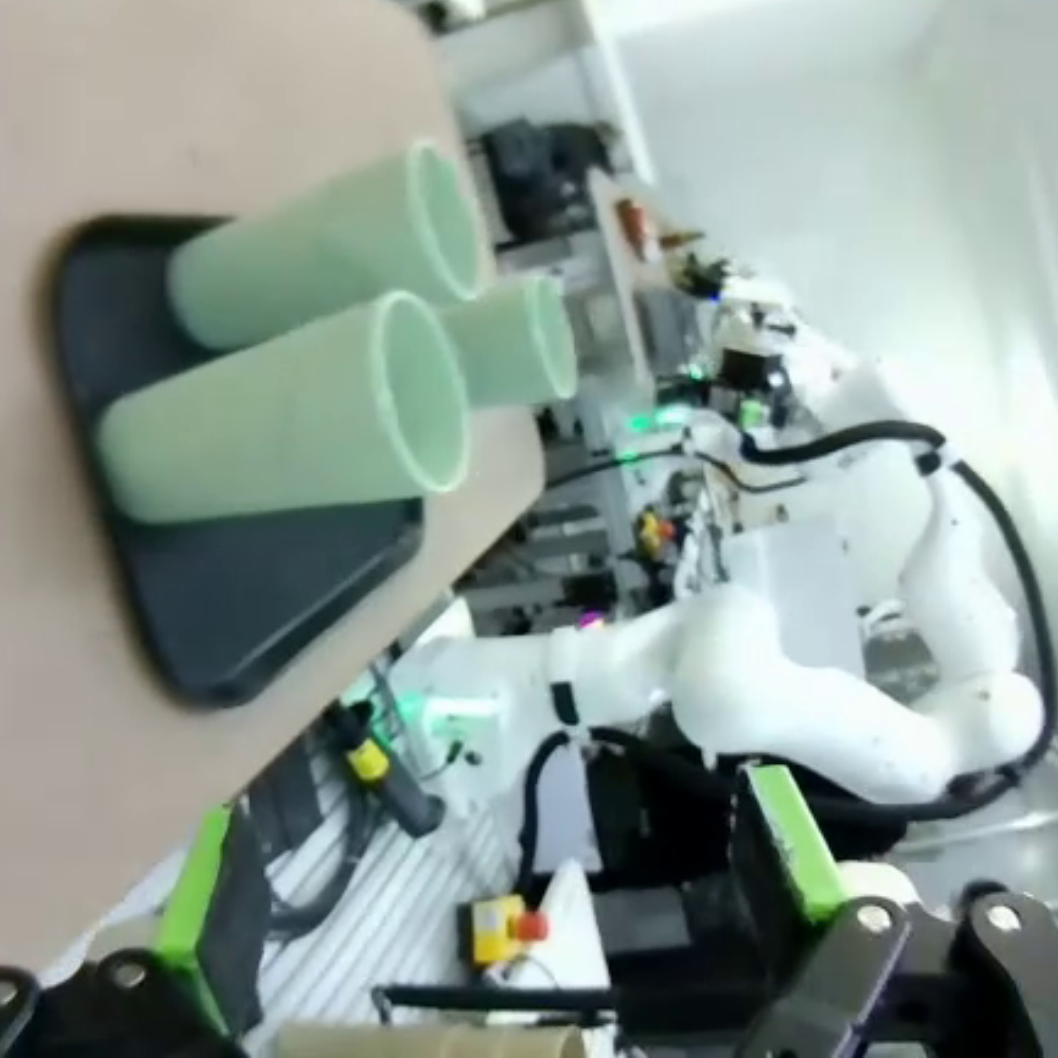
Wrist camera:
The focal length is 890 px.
### Tell me: right or left, which way does the cup have to move to be centred across the width of the photo?
[A] left [B] right
B

### Based on the photo, is the cup narrow enough to grip with fingers that open to 170 mm?
[A] No [B] Yes
B

### Starting at the black tray at (228,594) in the picture, would you move down or up to reach the cup?
[A] down [B] up
B

